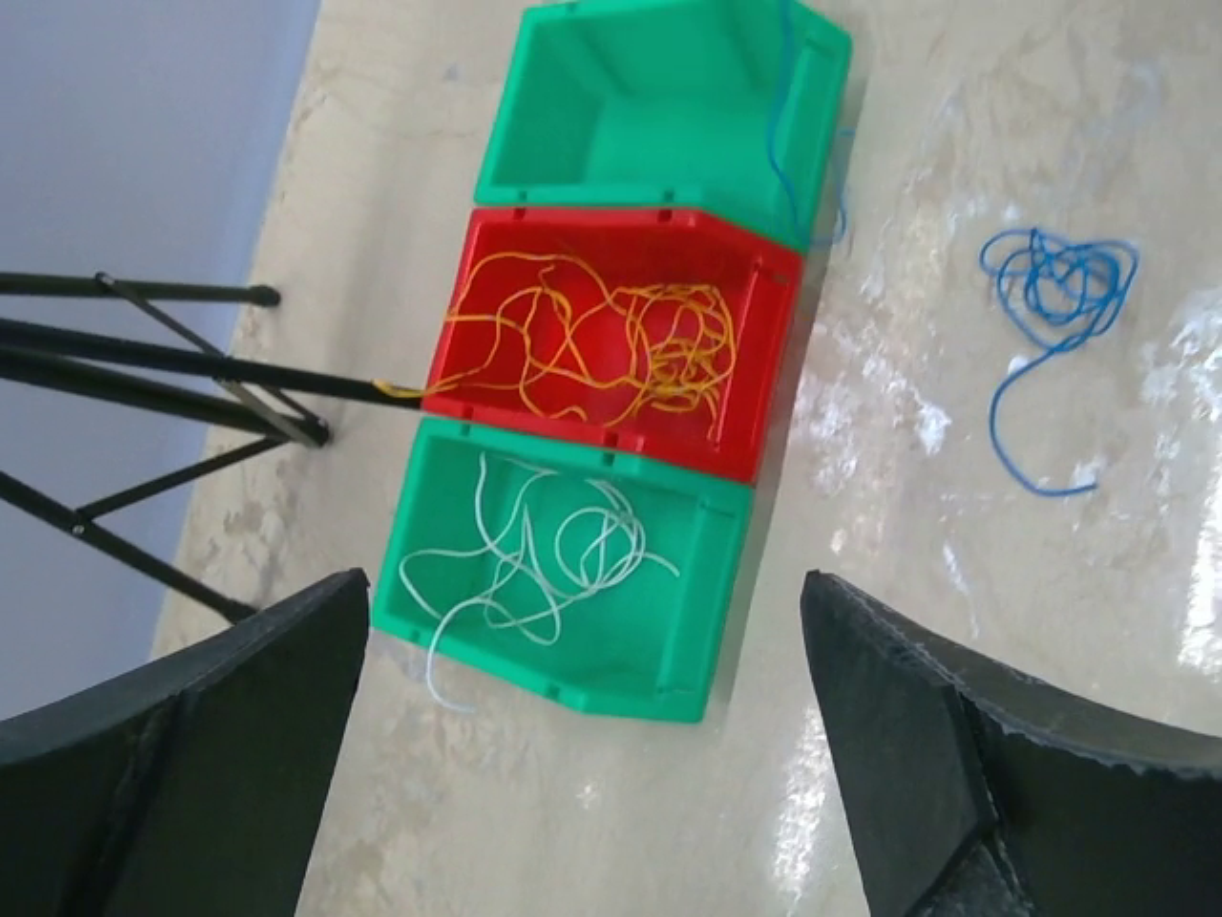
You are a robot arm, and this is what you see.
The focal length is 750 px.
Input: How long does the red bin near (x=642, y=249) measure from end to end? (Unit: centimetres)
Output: approximately 18.2 cm
